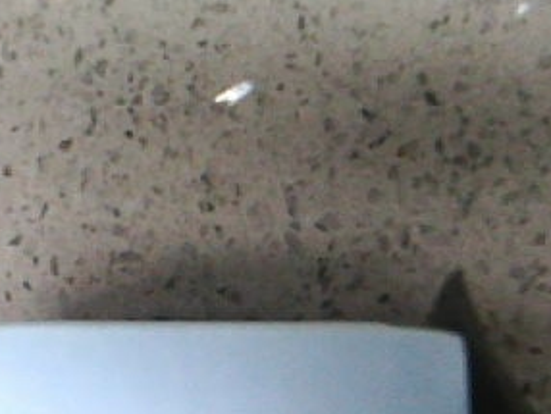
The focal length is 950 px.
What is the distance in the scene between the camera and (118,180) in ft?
0.552

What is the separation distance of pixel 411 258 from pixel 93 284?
5.5 cm

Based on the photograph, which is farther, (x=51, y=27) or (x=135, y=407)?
(x=51, y=27)

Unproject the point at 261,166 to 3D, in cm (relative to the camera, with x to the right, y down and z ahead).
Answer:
(-0.3, -0.7, 17.0)

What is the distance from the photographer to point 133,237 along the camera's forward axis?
16.7cm

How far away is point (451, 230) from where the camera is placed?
0.557ft

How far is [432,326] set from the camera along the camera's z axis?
0.167m

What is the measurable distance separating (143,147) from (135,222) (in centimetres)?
1.4

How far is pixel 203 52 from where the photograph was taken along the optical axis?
173 mm

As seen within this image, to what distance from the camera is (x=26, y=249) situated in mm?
165

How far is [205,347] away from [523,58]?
106 mm

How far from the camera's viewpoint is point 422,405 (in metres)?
0.093

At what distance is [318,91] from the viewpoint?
17.3cm

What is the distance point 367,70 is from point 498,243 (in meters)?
0.037

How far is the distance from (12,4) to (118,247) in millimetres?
51

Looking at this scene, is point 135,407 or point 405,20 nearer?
point 135,407

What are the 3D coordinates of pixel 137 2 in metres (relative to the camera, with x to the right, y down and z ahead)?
(-0.025, -0.038, 0.174)

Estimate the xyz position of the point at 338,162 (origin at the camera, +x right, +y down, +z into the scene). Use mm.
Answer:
(11, -8, 171)

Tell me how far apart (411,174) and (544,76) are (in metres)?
0.029

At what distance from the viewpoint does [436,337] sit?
96 millimetres

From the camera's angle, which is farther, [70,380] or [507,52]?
[507,52]
